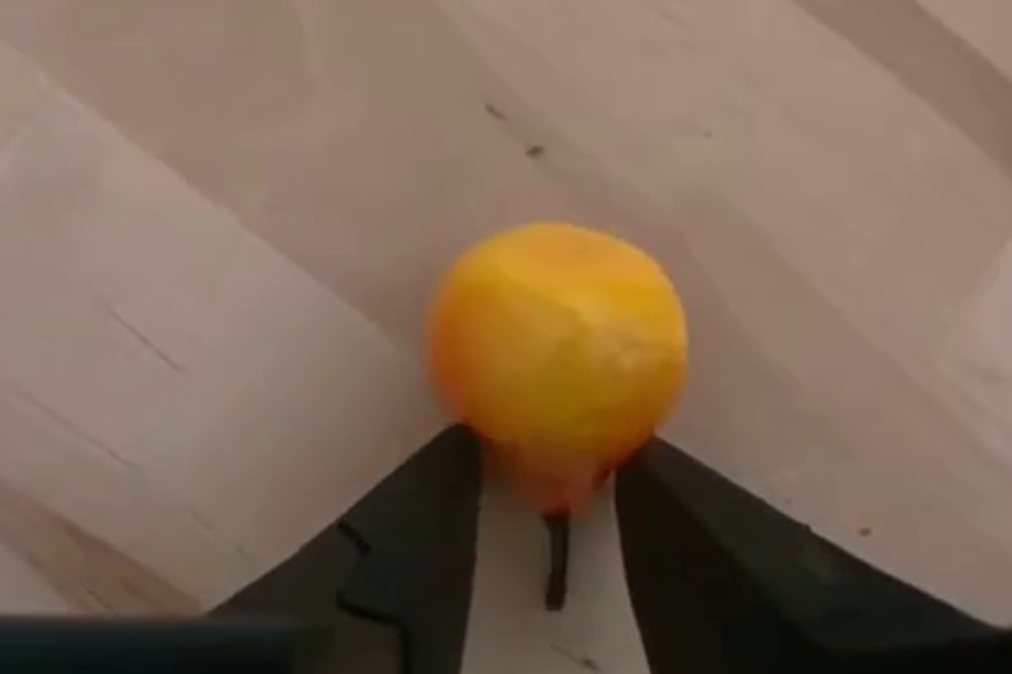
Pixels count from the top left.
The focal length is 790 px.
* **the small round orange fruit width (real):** 3 cm
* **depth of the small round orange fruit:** 9 cm
